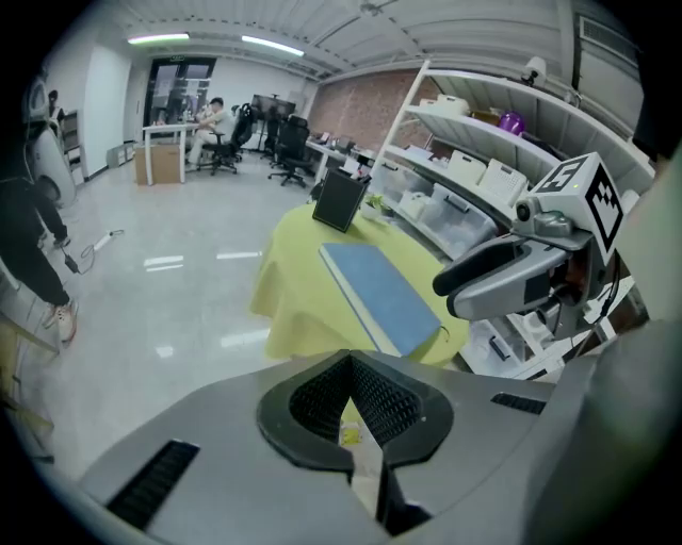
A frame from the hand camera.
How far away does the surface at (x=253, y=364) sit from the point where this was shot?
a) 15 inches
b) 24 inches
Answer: b) 24 inches
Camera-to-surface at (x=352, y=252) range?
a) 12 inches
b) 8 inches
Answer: a) 12 inches
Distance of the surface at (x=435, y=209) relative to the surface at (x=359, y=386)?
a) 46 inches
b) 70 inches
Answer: a) 46 inches
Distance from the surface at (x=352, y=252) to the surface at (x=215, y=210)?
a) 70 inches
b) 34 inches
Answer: a) 70 inches
